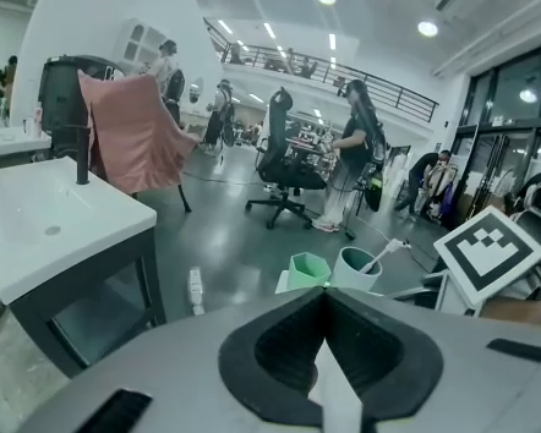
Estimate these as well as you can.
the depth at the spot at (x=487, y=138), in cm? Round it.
192 centimetres.
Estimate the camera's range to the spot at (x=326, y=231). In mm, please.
1756 millimetres.
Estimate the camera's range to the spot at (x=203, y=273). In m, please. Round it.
0.99 metres.
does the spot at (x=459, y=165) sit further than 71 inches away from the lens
Yes.
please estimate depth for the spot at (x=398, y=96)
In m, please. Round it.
3.99 metres.
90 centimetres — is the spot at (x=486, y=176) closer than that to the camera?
No.
